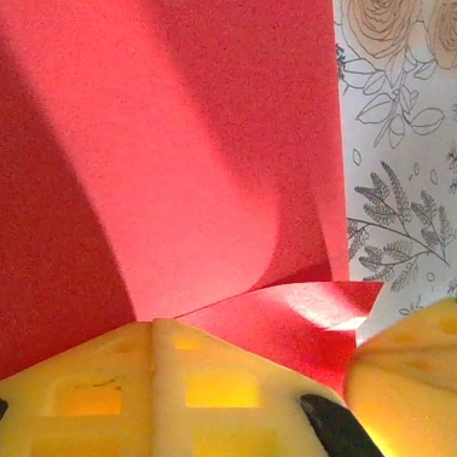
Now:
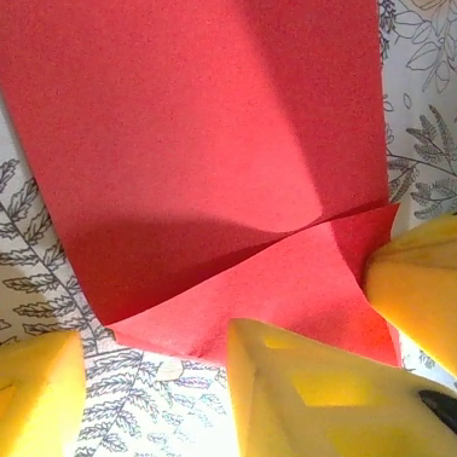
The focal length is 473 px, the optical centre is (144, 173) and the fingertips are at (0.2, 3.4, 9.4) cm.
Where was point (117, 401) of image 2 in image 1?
out of view
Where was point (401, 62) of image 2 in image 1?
[351, 114]
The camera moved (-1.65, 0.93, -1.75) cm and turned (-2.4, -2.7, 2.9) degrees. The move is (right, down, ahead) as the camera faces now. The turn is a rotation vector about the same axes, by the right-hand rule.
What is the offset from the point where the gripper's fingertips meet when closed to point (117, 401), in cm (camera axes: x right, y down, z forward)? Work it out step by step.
Match in image 1: out of view, so can't triangulate
Depth by eye: about 10.2 cm
Right of the camera = (x - centre x) * depth / focal length = (117 - 144) * 10.2 / 473 = -0.6 cm
Down from the camera = (y - centre y) * depth / focal length = (401 - 173) * 10.2 / 473 = 4.9 cm
Offset = (right, down, depth) - fingertips = (-0.6, 4.9, 10.2) - (0.2, 3.4, 9.4) = (-0.8, 1.5, 0.8) cm
Between the fingers? maybe
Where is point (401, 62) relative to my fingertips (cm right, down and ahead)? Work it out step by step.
Match in image 1: (351, 114)
Lens distortion: small, but the shift is too small to rely on once the turn is undone
Depth by eye: about 13.8 cm
Right of the camera = (x - centre x) * depth / focal length = (401 - 144) * 13.8 / 473 = 7.5 cm
Down from the camera = (y - centre y) * depth / focal length = (62 - 173) * 13.8 / 473 = -3.2 cm
Offset = (right, down, depth) - fingertips = (7.5, -3.2, 13.8) - (0.2, 3.4, 9.4) = (7.3, -6.6, 4.4) cm
Between the fingers? no
